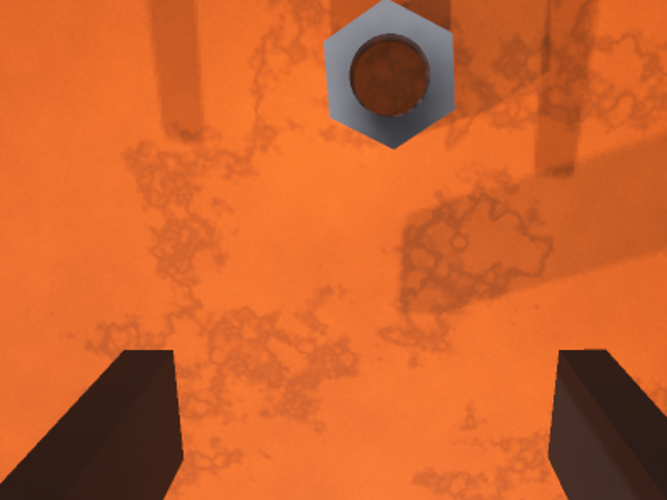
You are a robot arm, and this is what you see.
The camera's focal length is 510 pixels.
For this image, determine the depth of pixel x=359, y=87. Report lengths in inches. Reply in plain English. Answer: The estimated depth of pixel x=359, y=87 from the camera is 4.5 in.
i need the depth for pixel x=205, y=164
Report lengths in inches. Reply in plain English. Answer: The distance between the lens and pixel x=205, y=164 is 4.8 in.
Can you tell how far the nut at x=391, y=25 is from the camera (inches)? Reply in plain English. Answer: From the viewpoint of this photo, the nut at x=391, y=25 is 3.8 in away.
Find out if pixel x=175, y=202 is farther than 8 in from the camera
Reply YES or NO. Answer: NO
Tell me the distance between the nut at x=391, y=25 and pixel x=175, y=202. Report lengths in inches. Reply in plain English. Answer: The Euclidean distance from the nut at x=391, y=25 to pixel x=175, y=202 measures 2.6 in.
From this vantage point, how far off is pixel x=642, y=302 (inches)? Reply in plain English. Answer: The distance between the lens and pixel x=642, y=302 is 4.8 in.
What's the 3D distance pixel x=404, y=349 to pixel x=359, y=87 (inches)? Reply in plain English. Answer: The segment joining pixel x=404, y=349 and pixel x=359, y=87 has a length of 2.6 in.
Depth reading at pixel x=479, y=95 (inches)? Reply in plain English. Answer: Pixel x=479, y=95 has a depth from the camera of 4.4 in.
